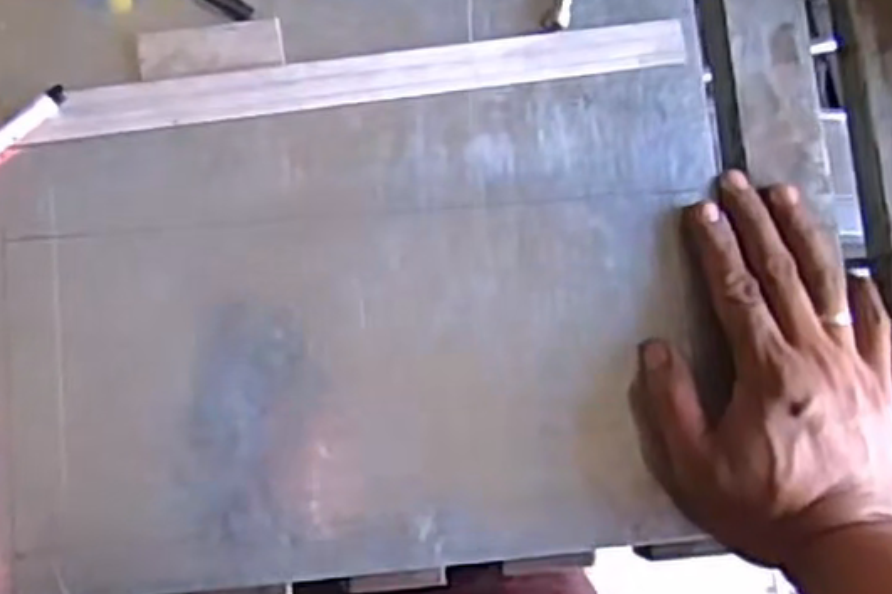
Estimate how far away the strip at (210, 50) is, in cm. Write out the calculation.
Edge pixels: (136, 57), (283, 38)
True size ≈ 7.6 cm
Apparent size = √((283 − 136)² + (57 − 38)²) = 148 px
Focal length ≈ 1080 px
Distance = focal length × true size ÷ apparent size = 1080 × 7.6 ÷ 148 = 55.5 cm
